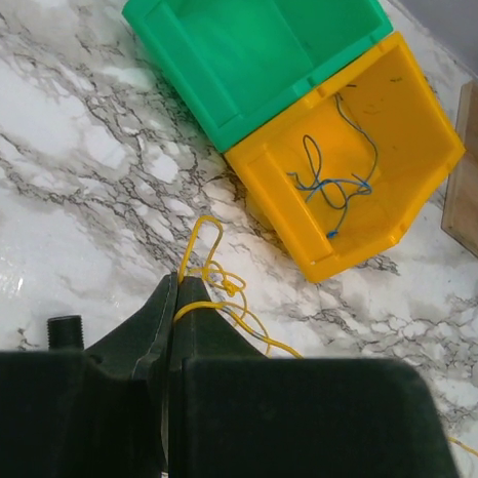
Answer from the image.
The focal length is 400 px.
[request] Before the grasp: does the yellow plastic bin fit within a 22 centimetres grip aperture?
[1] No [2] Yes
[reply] [2]
